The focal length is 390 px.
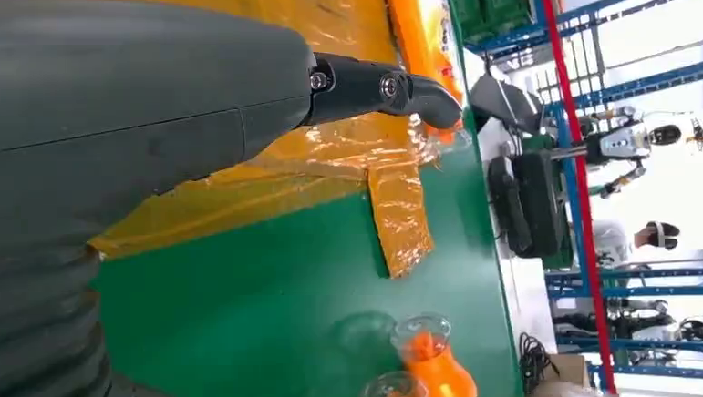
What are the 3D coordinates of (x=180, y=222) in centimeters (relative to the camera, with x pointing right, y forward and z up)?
(-10.0, 22.9, -1.4)

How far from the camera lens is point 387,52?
47.5 cm

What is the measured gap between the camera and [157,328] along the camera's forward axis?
210mm

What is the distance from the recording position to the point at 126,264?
202mm

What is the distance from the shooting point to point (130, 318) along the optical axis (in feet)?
0.656

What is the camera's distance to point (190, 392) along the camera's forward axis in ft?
0.718

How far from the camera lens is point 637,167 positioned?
10.049 ft

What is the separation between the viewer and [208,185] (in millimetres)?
248

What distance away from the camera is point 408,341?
366 mm

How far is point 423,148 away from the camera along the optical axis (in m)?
0.526

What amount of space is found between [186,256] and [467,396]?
28.6 centimetres

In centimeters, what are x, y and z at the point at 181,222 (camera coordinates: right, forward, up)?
(-9.9, 23.0, -1.4)

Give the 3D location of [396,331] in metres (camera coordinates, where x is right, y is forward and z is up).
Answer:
(0.044, 0.384, -0.133)
